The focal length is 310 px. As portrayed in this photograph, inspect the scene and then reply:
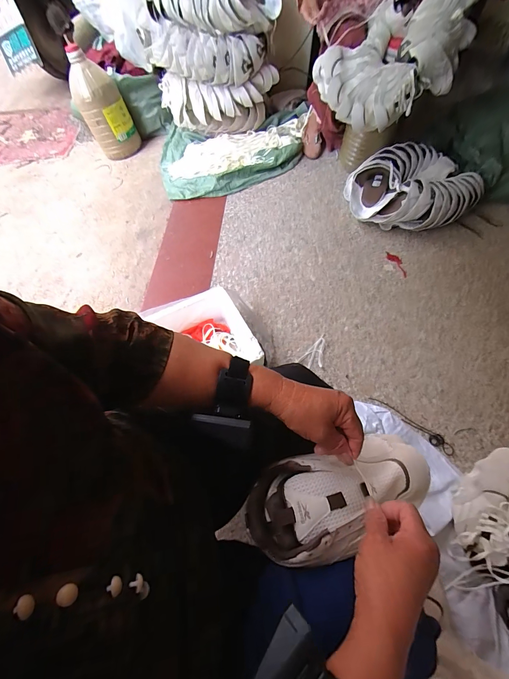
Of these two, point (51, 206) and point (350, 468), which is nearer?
point (350, 468)

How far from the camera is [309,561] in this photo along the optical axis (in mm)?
340

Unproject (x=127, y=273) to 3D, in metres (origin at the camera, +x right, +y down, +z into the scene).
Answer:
(-0.487, -0.252, 1.168)

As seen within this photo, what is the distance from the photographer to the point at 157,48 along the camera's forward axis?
4.021 ft

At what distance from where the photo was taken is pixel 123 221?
1.299m

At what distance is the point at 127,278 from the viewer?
1.162 meters

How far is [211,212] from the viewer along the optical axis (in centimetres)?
122.3

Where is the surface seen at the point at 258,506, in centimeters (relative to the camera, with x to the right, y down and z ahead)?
(0.5, 20.5, 37.4)

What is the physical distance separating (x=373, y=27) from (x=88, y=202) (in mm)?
1265

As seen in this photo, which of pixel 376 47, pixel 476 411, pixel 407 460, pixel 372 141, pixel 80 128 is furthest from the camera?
pixel 80 128

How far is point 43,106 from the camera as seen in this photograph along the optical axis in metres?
1.960

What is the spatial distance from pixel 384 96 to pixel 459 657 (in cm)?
131.2

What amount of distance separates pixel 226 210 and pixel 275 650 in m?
1.255

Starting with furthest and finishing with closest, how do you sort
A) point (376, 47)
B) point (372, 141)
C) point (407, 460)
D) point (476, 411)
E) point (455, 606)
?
1. point (372, 141)
2. point (376, 47)
3. point (476, 411)
4. point (455, 606)
5. point (407, 460)

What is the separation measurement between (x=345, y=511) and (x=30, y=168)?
7.032 feet

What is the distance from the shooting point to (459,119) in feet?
4.359

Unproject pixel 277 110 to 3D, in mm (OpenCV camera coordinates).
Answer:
(109, -1066, 1419)

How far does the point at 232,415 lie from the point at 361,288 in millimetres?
854

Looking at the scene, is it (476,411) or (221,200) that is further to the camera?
(221,200)

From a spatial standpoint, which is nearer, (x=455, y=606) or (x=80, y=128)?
(x=455, y=606)

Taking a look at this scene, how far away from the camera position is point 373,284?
105.6 cm

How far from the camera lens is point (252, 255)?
1.127 meters

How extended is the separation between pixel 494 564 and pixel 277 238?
108.1 centimetres
